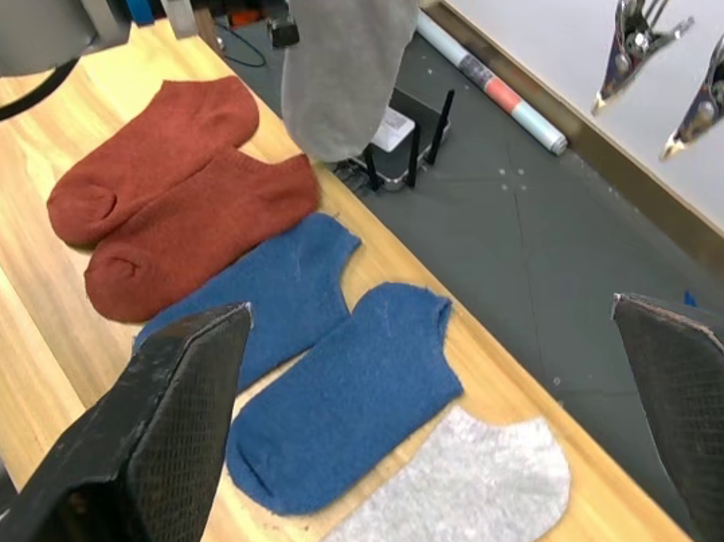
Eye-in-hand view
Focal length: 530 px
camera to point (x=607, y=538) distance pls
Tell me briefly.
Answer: The camera is separated from point (x=607, y=538) by 12.5 inches.
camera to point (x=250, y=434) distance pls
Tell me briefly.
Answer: The camera is separated from point (x=250, y=434) by 13.3 inches.
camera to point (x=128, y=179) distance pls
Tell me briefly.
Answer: The camera is separated from point (x=128, y=179) by 17.0 inches.
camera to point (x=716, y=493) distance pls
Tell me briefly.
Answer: The camera is separated from point (x=716, y=493) by 2.8 inches.
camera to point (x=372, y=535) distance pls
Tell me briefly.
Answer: The camera is separated from point (x=372, y=535) by 12.5 inches.
